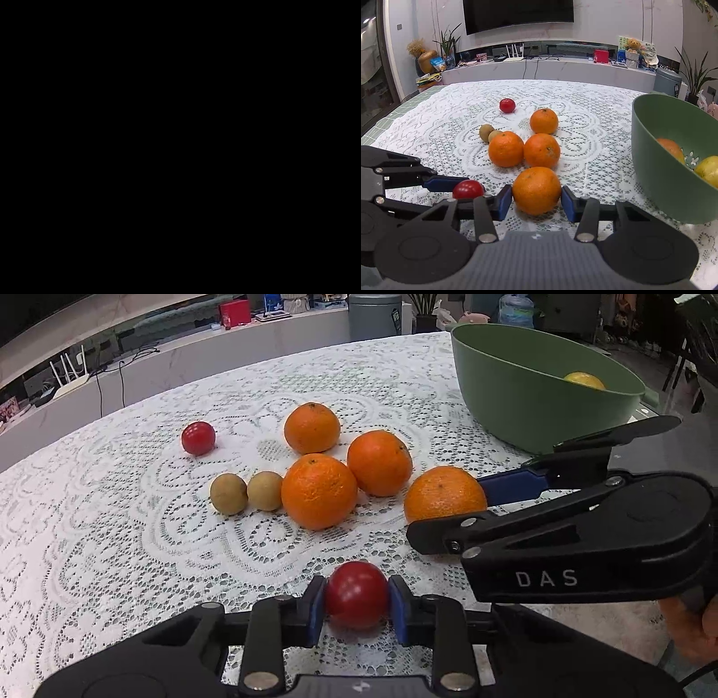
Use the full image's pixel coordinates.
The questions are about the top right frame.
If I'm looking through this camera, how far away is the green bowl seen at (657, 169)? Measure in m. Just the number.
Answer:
0.113
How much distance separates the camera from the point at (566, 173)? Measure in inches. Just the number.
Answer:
7.8
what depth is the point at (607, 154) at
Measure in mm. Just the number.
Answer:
218
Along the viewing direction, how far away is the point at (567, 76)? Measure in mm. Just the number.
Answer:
1412
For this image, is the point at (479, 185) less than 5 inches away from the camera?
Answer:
No.
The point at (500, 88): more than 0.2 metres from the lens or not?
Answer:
Yes.
